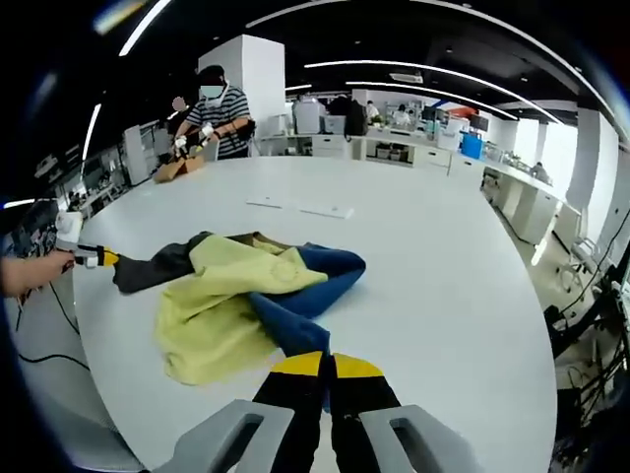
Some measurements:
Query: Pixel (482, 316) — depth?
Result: Somewhere near 22.7cm.
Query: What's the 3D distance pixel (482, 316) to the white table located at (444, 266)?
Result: Looks like 12.0cm.
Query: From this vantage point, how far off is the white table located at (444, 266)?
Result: The camera is 32.4cm from the white table located at (444, 266).
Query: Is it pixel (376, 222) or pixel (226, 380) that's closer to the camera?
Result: I'd say pixel (226, 380).
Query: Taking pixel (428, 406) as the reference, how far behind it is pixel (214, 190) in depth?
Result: About 54.3cm further away.
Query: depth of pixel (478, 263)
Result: Around 31.9cm.
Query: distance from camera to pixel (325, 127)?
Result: It's about 214.2cm away.
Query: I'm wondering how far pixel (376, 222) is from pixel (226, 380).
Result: Somewhere around 40.9cm.
